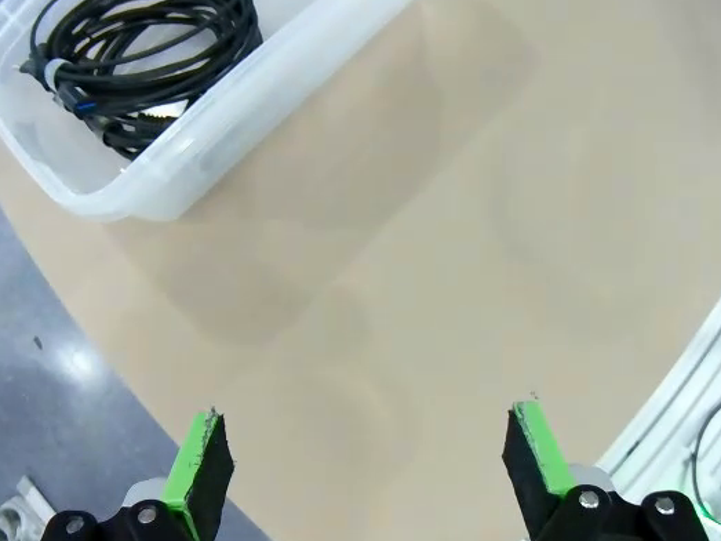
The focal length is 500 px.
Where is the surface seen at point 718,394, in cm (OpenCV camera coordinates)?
(42.2, 14.0, 46.7)

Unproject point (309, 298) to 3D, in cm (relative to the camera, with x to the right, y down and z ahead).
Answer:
(-3.5, 1.9, 34.0)

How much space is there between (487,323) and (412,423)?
85 millimetres

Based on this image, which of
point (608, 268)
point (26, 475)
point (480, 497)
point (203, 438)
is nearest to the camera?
point (203, 438)

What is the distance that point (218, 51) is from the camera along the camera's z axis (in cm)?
29.4

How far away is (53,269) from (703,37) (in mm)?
624

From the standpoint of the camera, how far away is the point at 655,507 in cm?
8.4

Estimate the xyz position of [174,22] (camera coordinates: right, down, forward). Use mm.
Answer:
(-149, -200, 350)

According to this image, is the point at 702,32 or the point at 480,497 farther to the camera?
the point at 702,32

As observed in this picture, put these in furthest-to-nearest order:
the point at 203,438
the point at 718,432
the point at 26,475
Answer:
the point at 26,475, the point at 718,432, the point at 203,438

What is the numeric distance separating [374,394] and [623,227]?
8.87 inches

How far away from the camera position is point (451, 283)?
0.34m

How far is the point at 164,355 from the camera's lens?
1.103 feet

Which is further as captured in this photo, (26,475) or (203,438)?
(26,475)

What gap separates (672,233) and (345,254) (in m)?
0.26

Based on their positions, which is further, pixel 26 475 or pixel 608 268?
pixel 26 475

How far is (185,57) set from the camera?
35.6 centimetres

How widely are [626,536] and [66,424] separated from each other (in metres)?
1.48

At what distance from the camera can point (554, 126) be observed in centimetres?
35.6

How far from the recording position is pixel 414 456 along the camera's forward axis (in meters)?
0.32

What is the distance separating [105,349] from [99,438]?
3.541 ft

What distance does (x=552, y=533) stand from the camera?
8.2 centimetres

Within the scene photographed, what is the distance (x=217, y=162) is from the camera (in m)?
0.32
